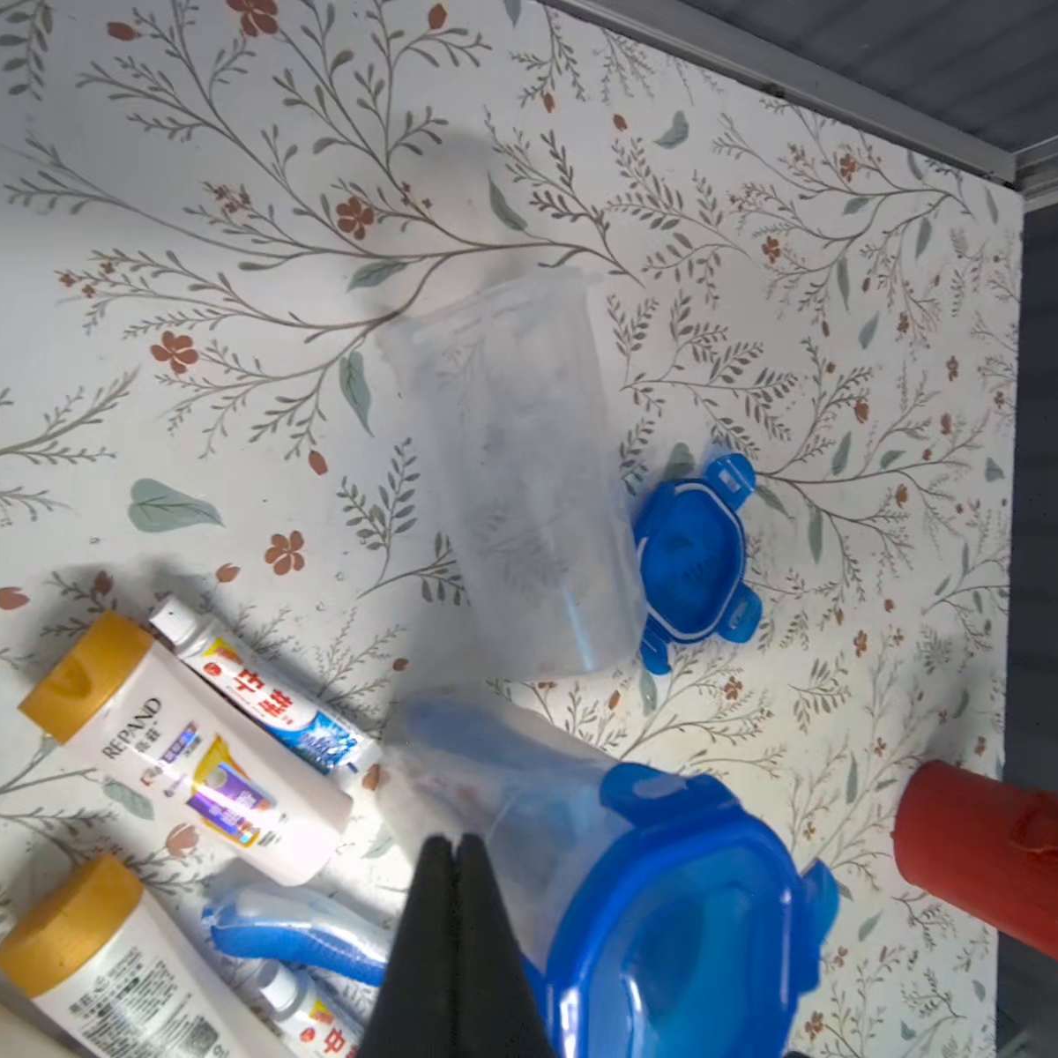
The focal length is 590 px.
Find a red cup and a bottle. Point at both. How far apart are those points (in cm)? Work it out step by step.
Red cup: at (1027, 861), depth ≈ 37.6 cm
Bottle: at (122, 707), depth ≈ 19.5 cm
Difference across the image ≈ 49.8 cm
Depth difference = 37.6 - 19.5 = 18.1 cm
Straight-line distance = sqrt(difference across the image^2 + depth difference^2) = sqrt(49.8^2 + 18.1^2) = 53.0 cm
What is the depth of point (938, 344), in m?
0.436
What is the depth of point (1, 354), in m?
0.196
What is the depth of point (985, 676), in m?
0.490
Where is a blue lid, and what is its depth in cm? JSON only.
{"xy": [692, 553], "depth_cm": 33.6}
